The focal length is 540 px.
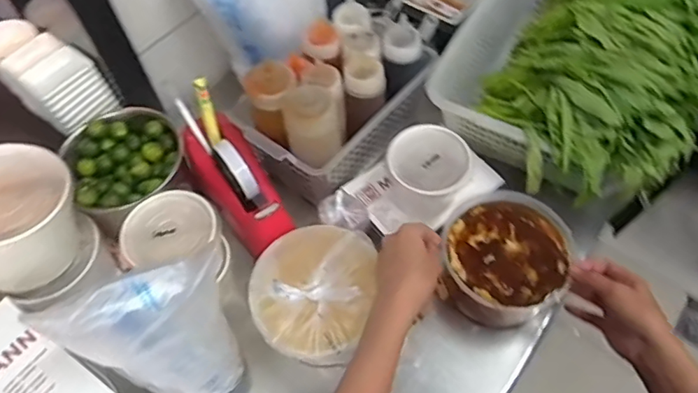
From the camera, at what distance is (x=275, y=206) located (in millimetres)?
625

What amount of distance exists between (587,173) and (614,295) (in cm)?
15.9

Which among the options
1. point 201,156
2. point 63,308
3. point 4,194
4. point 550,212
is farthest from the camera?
point 201,156

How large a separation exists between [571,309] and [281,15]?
0.504 meters

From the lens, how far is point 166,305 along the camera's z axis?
0.421m

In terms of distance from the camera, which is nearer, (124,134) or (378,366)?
(378,366)

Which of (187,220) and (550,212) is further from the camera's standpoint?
(550,212)

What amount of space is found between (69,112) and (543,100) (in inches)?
23.54

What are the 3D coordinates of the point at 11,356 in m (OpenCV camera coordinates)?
(-0.302, 0.144, 0.485)

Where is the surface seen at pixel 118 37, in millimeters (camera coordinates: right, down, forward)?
(-293, -202, 688)

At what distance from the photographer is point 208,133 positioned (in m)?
0.695

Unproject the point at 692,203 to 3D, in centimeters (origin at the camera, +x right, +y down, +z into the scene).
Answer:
(102.8, 2.0, 162.2)

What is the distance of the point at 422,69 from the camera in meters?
0.725

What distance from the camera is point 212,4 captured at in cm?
68.4

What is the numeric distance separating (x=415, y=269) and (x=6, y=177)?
43.0 centimetres

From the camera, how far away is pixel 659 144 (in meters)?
0.626

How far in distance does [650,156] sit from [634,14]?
19.3 centimetres

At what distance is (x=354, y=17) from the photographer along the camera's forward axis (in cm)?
72.9

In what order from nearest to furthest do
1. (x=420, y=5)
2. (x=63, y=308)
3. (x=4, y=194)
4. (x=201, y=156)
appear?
(x=63, y=308) → (x=4, y=194) → (x=201, y=156) → (x=420, y=5)

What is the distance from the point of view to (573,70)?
25.30 inches

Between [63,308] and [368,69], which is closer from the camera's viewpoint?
[63,308]

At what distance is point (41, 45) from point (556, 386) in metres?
1.329

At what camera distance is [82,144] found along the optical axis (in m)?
0.690
